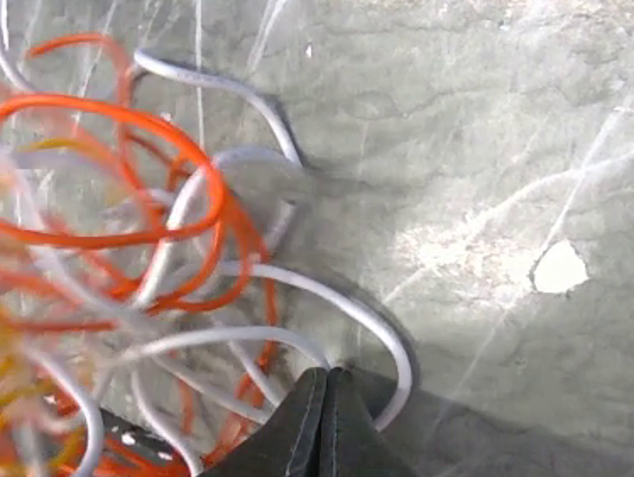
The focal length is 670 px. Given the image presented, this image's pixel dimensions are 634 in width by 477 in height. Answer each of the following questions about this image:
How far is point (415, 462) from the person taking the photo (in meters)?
0.141

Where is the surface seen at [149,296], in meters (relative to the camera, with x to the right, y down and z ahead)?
(-0.037, 0.013, 0.149)

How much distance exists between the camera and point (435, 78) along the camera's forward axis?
0.128 meters

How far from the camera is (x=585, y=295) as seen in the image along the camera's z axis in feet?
0.378

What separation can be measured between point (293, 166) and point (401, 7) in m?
0.040

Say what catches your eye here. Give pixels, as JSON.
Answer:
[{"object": "cables", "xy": [5, 288]}]

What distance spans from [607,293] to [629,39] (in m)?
0.042

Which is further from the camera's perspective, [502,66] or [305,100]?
[305,100]

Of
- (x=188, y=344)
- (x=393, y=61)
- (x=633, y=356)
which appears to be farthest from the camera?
(x=188, y=344)

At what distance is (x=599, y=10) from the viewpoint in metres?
0.109

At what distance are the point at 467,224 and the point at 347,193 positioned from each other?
0.092ft

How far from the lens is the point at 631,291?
0.111 metres

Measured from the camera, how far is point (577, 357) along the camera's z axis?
0.385 ft

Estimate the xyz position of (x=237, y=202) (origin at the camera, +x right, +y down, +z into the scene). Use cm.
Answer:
(-1.8, -0.8, 15.9)

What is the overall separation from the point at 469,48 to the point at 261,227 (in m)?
0.062

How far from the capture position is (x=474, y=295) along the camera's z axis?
0.419 feet

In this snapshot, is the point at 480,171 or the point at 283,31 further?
the point at 283,31

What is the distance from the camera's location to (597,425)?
0.116m
